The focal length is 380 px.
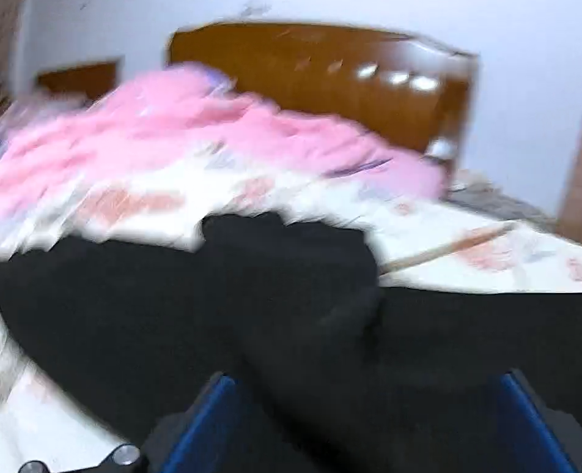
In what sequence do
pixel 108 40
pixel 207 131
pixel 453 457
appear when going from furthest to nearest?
pixel 108 40 → pixel 207 131 → pixel 453 457

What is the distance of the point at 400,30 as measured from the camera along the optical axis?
5.522ft

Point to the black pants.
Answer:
(309, 341)

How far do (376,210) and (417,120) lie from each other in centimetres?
132.5

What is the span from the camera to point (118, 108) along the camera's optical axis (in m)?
1.501

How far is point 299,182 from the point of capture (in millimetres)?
624

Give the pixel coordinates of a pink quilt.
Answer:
[175, 133]

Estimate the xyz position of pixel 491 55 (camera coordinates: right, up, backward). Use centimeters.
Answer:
(93.0, 93.1, -152.2)

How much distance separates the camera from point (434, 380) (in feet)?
0.678

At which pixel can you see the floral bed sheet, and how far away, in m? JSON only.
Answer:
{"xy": [493, 255], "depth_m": 0.413}

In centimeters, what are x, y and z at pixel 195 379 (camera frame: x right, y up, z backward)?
(-5.9, -8.1, -20.7)

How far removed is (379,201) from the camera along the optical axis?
55.6cm

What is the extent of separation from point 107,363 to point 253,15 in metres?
2.264

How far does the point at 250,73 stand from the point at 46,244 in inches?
72.57

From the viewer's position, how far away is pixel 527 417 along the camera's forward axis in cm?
7.5

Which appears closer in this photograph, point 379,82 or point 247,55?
point 379,82

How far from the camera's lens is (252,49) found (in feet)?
6.392

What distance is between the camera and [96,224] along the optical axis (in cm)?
39.9

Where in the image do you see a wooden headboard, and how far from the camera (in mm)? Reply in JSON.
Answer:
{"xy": [321, 71], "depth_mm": 1794}

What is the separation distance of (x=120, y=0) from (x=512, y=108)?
2909 millimetres

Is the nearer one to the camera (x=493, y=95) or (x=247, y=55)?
(x=493, y=95)
